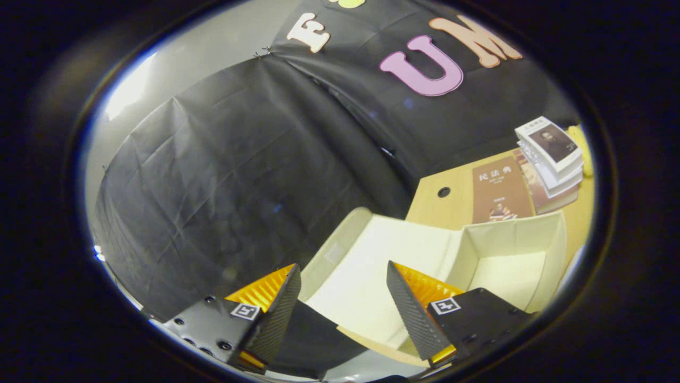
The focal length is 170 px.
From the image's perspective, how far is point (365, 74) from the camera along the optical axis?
24.67 inches

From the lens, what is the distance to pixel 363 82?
26.09 inches

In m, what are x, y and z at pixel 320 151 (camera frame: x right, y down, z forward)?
(-0.102, -0.223, 0.702)

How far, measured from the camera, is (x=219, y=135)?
52.6 cm

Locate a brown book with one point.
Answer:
[499, 191]

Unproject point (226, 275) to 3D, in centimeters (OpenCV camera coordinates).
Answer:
(-41.8, 31.2, 45.5)

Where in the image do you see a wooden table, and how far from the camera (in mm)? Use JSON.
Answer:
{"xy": [457, 205], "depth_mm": 488}

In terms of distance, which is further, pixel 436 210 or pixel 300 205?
pixel 300 205

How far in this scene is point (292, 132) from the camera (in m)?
0.673

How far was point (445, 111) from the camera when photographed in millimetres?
578

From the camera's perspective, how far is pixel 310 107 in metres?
0.731

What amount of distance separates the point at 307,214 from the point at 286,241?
14.2 centimetres

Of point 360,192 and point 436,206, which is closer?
point 436,206

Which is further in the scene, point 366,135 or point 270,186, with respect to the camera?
point 366,135

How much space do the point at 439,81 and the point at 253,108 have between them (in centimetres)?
81.5

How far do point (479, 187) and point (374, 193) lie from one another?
480 mm

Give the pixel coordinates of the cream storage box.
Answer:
(510, 266)

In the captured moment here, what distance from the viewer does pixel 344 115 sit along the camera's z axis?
769mm

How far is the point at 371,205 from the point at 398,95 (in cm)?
60.7

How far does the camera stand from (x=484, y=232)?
222 mm
